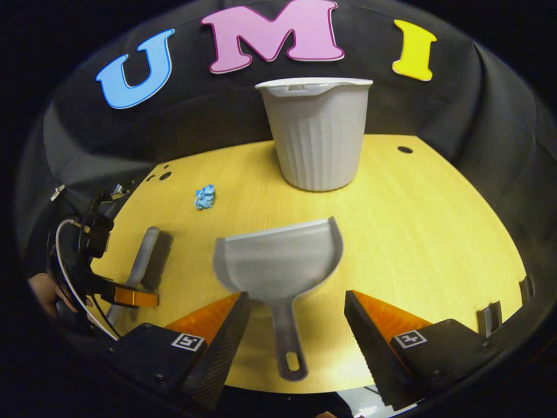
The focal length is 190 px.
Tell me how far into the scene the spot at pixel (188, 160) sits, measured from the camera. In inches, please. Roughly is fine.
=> 26 inches
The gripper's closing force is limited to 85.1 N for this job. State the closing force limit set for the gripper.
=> 85.1 N
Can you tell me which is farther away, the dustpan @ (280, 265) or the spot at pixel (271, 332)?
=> the dustpan @ (280, 265)
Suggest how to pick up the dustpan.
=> Grip it by its handle and keep the pan level so nothing spills out.
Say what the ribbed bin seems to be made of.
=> It seems to be made of plastic.
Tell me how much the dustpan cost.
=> I can't tell its price from a photo.
